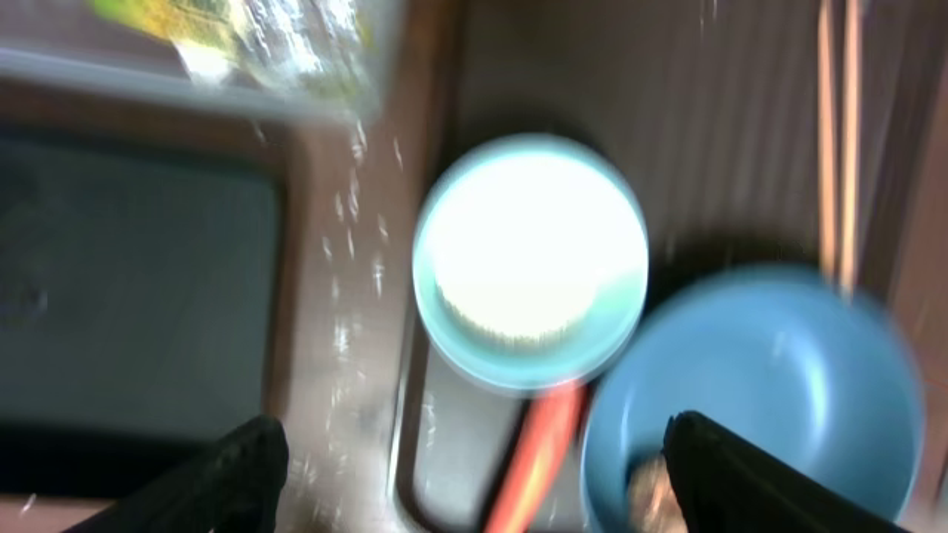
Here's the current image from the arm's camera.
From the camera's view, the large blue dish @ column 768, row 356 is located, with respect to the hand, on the right.
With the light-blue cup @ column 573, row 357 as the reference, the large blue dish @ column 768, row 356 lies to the right in the picture.
